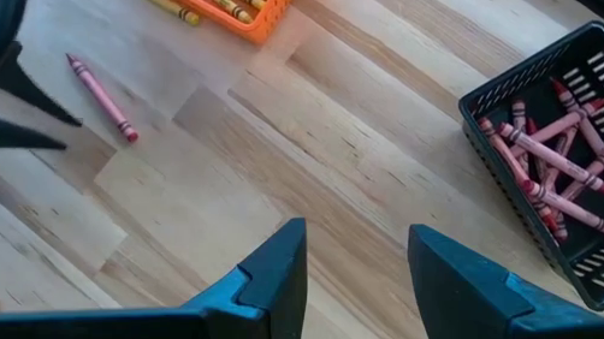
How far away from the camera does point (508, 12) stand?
0.30 m

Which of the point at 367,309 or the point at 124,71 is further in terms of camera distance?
the point at 124,71

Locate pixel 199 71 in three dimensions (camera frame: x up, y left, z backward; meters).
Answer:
(0.079, 0.082, -0.321)

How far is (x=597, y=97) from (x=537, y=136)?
52mm

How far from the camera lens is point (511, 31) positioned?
30.1 centimetres

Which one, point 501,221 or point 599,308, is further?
point 501,221

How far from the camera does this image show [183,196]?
30.8cm

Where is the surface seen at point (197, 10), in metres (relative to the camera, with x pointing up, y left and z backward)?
(0.123, 0.079, -0.306)

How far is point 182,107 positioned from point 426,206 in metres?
0.21

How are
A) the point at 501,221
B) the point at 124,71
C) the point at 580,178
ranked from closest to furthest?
the point at 580,178, the point at 501,221, the point at 124,71

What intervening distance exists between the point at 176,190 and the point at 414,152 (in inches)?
7.34

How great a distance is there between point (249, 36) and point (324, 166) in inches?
4.34

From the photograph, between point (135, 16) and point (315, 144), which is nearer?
point (315, 144)

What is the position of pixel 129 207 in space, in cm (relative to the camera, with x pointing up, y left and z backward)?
(-2.9, 13.3, -31.1)

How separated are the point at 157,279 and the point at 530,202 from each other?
269 mm

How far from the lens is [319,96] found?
30.9cm

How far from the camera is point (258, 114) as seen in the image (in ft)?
1.02

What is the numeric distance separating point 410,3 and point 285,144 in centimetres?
15.5

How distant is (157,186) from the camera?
1.020 feet

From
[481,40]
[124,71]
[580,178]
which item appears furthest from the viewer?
[124,71]

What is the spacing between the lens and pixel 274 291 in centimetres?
6.7

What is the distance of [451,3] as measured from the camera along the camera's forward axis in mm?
309

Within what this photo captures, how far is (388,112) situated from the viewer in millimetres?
302
